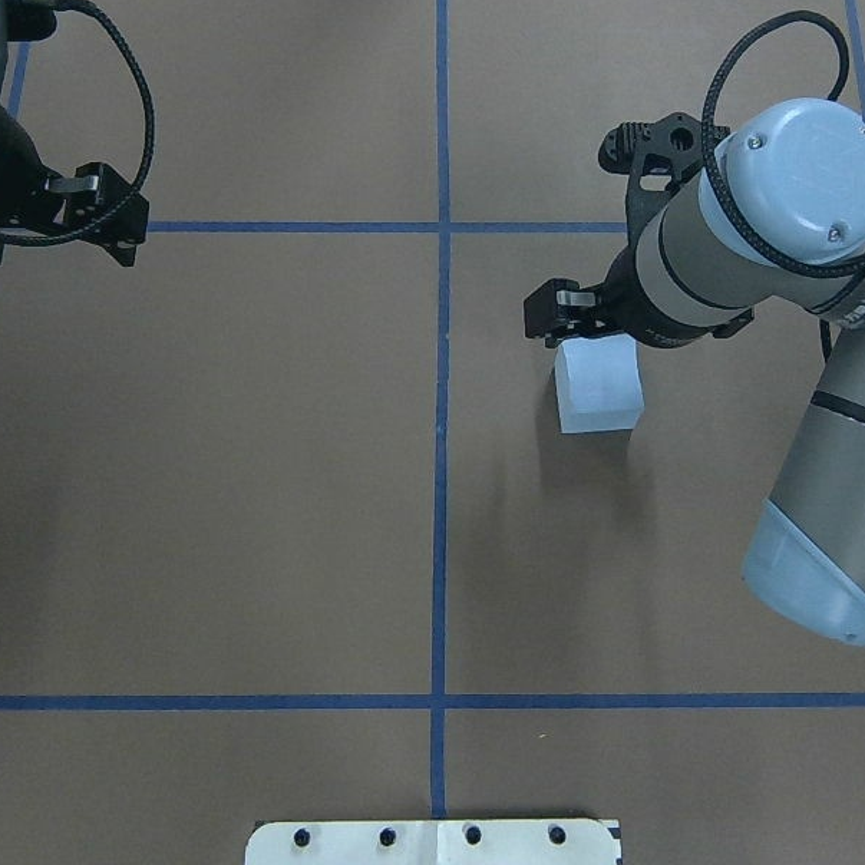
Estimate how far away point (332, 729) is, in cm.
75.5
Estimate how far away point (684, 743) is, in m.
0.754
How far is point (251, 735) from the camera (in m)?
0.750
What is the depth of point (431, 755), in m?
0.742
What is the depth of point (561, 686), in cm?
76.4
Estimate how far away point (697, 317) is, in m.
0.571
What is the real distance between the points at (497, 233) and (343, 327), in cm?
16.2
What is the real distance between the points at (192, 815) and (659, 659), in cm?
36.3
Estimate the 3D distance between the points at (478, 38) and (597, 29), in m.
0.117
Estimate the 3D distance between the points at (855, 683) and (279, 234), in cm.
59.9
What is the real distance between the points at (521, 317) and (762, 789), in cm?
41.1
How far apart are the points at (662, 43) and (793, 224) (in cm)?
58.2
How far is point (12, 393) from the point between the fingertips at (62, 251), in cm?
21.9
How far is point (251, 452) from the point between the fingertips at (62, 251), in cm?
23.2
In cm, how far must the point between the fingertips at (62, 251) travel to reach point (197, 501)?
23.8
